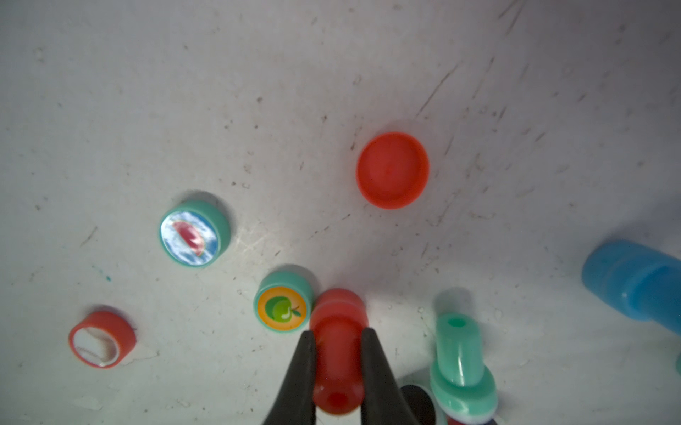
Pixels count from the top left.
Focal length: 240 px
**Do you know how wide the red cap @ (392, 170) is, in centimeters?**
2.7 cm

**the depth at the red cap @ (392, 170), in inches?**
3.6 in

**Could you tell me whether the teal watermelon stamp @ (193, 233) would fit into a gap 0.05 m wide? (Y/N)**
Y

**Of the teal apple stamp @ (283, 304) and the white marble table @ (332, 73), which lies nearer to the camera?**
The white marble table

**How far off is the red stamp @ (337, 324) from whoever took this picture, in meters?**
0.095 m

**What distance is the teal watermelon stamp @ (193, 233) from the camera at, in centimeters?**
9.6 cm

